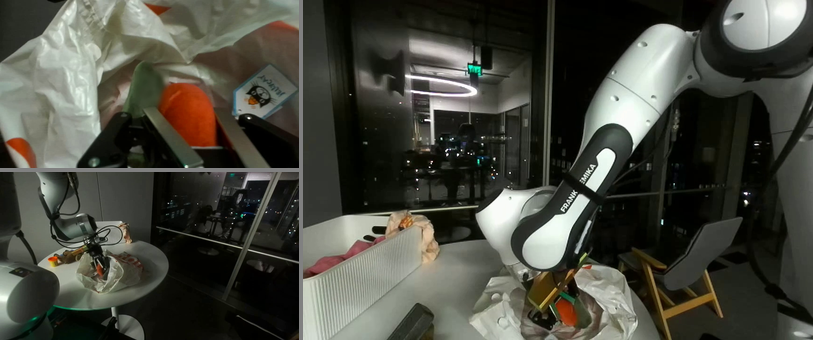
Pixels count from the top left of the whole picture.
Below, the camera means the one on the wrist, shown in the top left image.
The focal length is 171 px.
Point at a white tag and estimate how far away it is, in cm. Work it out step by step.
Position in the image: (264, 90)
Opposite edges: (248, 79), (274, 112)
Span in pixels = √((274 − 248)² + (112 − 79)²) = 42 px
Real span ≈ 3.7 cm
Distance from the camera = focal length × real span / span in pixels = 171 × 3.7 / 42 = 15.1 cm
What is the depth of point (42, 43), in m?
0.166
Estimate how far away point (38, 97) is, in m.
0.163
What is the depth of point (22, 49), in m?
0.181
